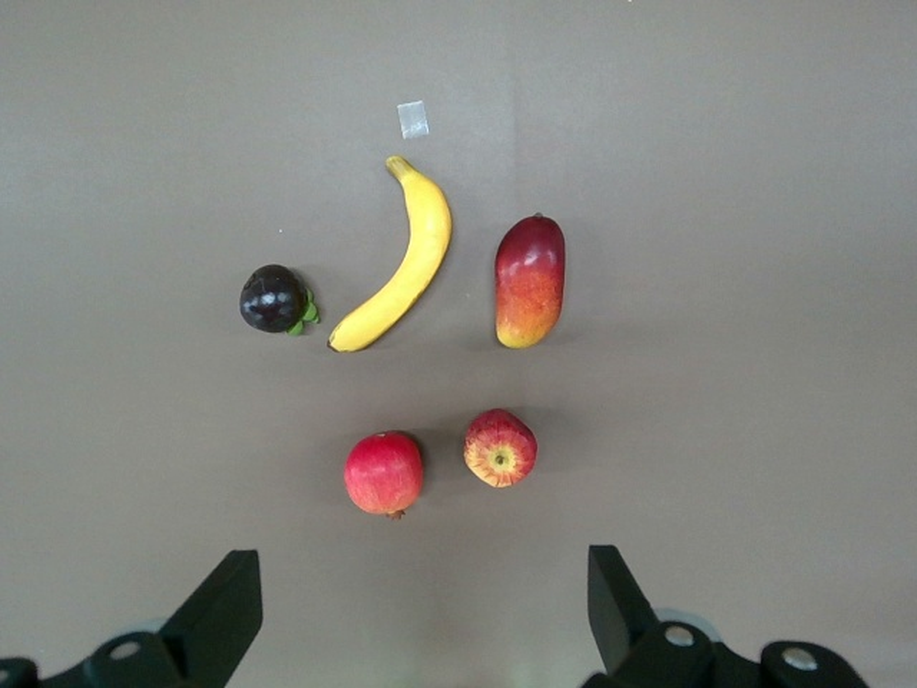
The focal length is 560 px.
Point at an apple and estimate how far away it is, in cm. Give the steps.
Position in the image: (502, 445)
Opposite edges: (472, 421), (526, 475)
Size in pixels = sqrt((526 - 472)**2 + (475 - 421)**2) = 76 px
True size ~ 7.1 cm
Distance from the camera = focal length * true size / size in pixels = 560 * 7.1 / 76 = 52.3 cm
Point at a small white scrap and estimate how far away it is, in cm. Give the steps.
Position in the image: (411, 113)
Opposite edges: (410, 102), (416, 136)
Size in pixels = sqrt((416 - 410)**2 + (136 - 102)**2) = 35 px
True size ~ 3.0 cm
Distance from the camera = focal length * true size / size in pixels = 560 * 3.0 / 35 = 48.0 cm
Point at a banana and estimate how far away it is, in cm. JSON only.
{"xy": [383, 308], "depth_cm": 51.3}
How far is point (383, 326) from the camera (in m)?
0.52
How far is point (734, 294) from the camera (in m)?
0.54
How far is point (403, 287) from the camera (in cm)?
50.7
